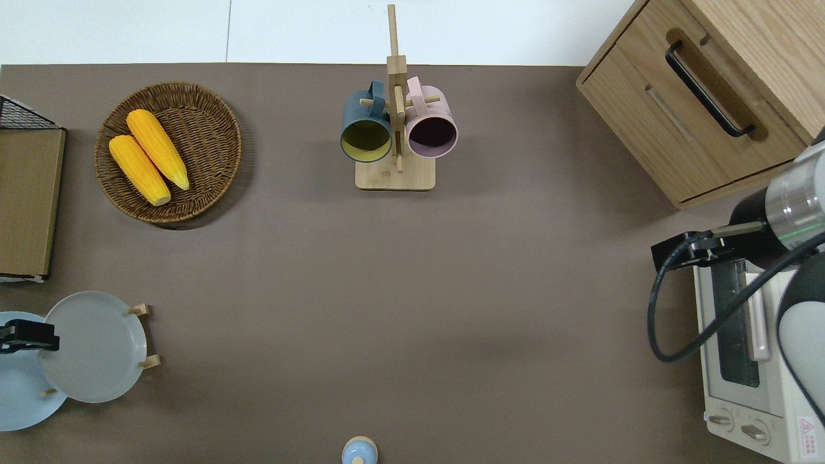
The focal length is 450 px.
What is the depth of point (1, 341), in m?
0.566
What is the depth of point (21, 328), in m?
0.564
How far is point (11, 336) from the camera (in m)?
0.551
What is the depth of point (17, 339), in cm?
55.5
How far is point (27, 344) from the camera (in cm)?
59.3
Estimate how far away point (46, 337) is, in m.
0.599
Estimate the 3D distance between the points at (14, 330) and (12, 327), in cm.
0.4
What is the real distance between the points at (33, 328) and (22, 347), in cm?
3.5
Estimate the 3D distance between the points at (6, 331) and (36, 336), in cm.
3.3
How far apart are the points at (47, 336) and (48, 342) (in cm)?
0.9
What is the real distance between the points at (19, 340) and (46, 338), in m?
0.035
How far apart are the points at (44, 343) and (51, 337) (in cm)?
1.1
